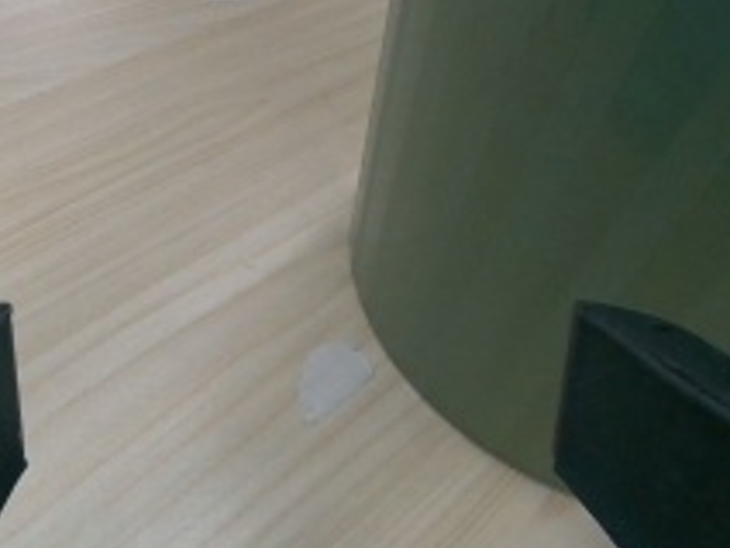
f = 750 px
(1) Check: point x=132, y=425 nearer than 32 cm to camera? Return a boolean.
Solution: true
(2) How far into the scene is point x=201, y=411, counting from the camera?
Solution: Roughly 19.9 cm.
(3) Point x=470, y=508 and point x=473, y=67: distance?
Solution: It comes to 11.1 cm.
